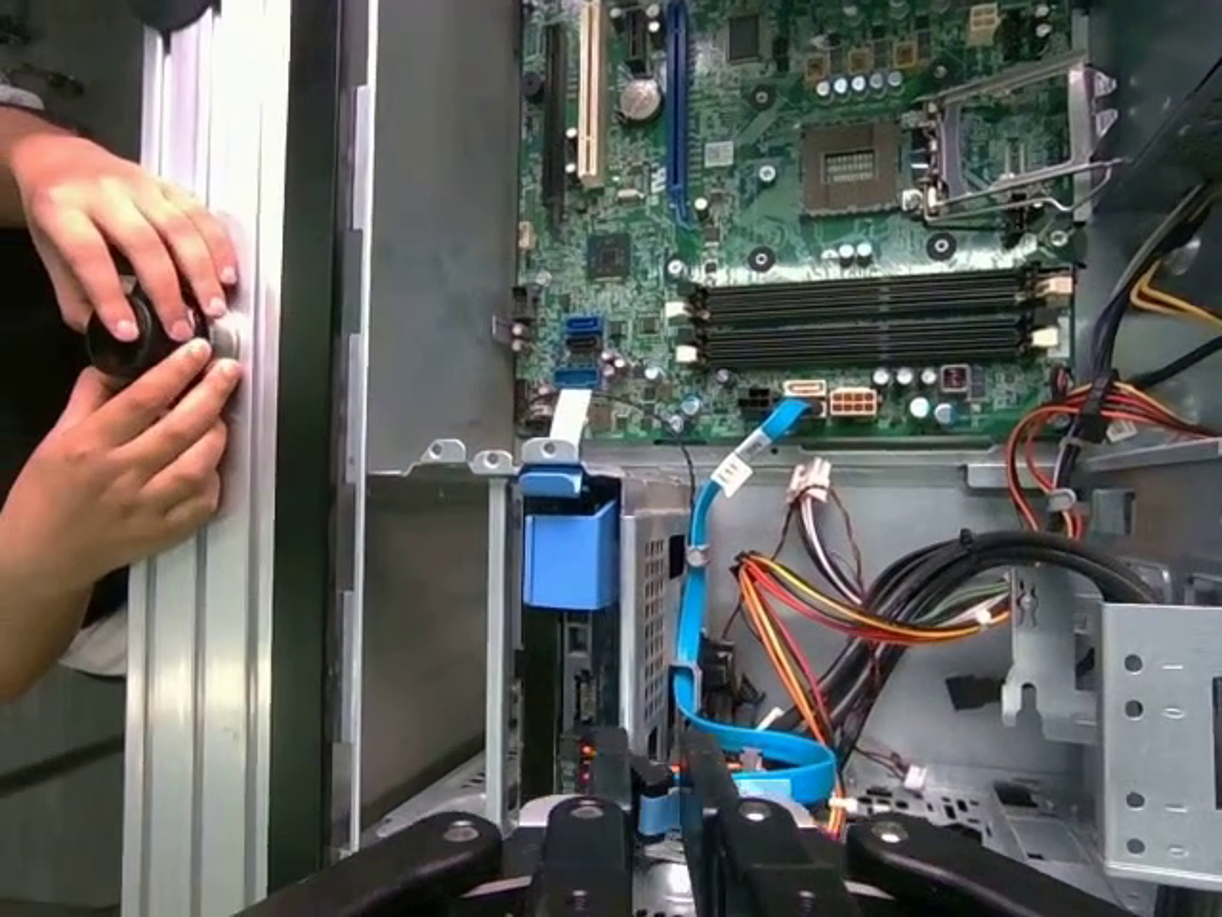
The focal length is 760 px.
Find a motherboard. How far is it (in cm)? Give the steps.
Pixel: (799, 199)
Opposite edges: (520, 222), (1074, 222)
Span in the image = 1074 - 520 = 554 px
Actual span: about 24.1 cm
Distance = focal length * actual span / span in the image = 760 * 24.1 / 554 = 33.1 cm
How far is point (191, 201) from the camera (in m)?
0.44
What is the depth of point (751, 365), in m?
0.33
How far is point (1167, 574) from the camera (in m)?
0.21
